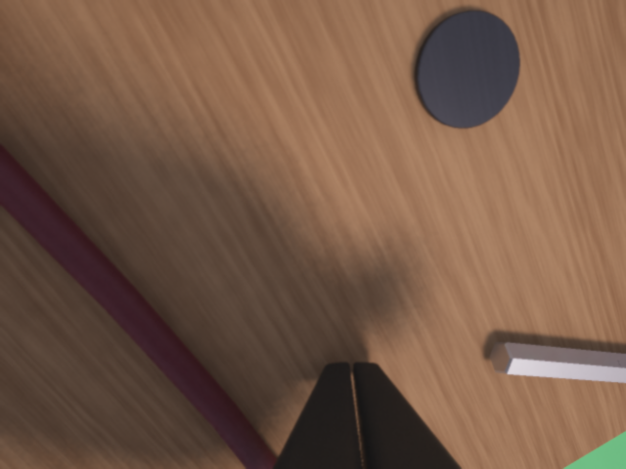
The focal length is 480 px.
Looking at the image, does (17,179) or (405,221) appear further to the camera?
(405,221)

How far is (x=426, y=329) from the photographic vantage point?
112 mm

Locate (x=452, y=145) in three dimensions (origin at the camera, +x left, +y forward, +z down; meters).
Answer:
(-0.028, 0.098, -0.018)

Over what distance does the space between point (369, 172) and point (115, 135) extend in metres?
0.047

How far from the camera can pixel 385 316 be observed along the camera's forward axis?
0.108m

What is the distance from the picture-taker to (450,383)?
0.391 ft

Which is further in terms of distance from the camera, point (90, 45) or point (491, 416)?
point (491, 416)

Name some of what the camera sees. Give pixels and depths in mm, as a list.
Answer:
- coin [467, 68]: 92 mm

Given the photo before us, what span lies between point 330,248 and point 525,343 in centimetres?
5.9

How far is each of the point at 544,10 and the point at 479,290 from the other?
0.060 meters

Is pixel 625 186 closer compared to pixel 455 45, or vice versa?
pixel 455 45

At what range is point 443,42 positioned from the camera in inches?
3.50

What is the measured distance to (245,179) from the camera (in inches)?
3.58

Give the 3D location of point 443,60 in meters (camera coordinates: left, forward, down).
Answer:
(-0.024, 0.090, -0.033)

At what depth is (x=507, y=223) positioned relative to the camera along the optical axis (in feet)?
0.353

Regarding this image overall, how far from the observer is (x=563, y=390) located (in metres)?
0.129

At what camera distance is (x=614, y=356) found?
12.3 cm

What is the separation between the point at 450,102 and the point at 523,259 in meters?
0.043
